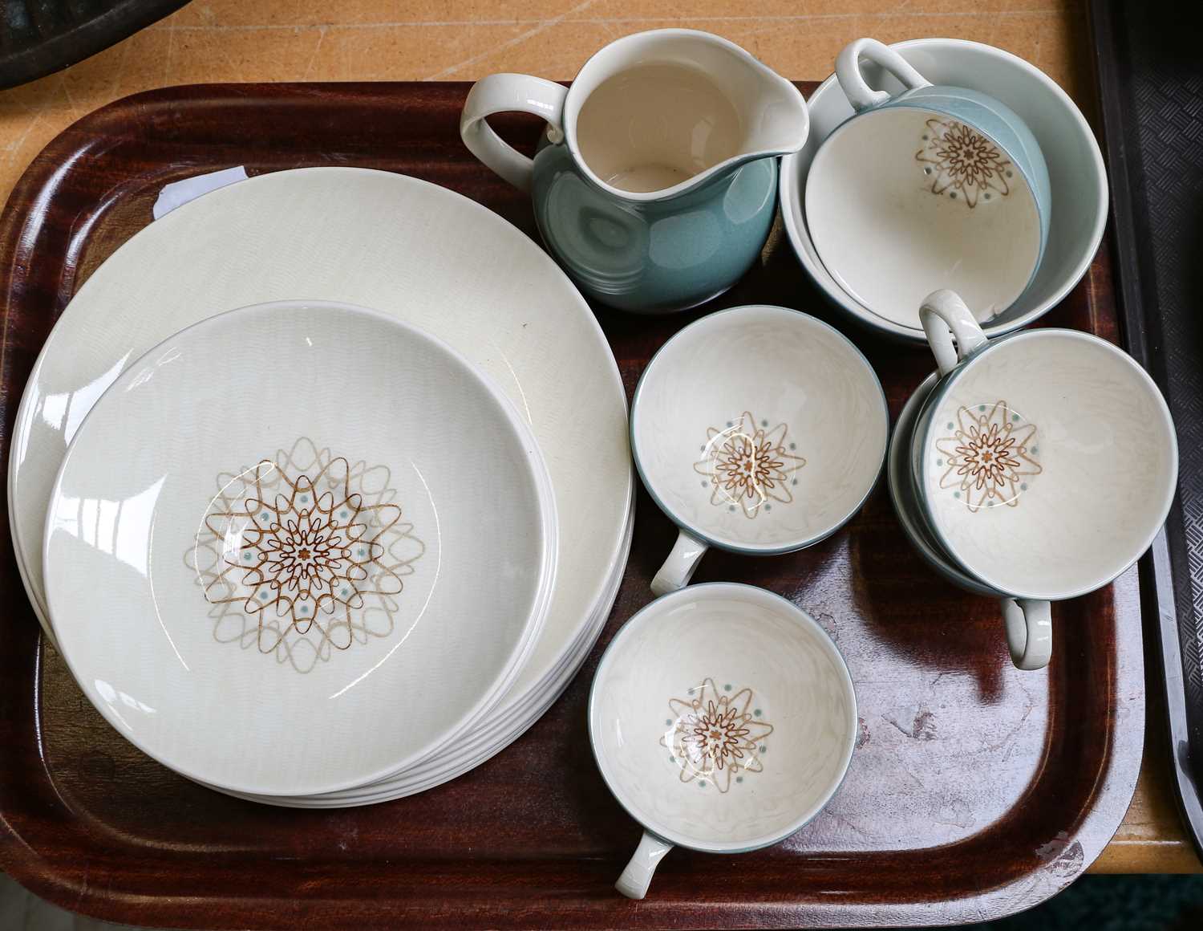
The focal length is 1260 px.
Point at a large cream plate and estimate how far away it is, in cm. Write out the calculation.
Pixel: (394, 278)
Opposite edges: (86, 283), (625, 399)
Apparent span = √((625 − 86)² + (399 − 283)²) = 551 px
True span ≈ 22.6 cm
Depth = focal length × true span / apparent span = 1260 × 22.6 / 551 = 51.7 cm
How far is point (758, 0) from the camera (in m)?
0.605
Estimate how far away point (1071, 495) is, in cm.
54.0
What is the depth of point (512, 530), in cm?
48.1
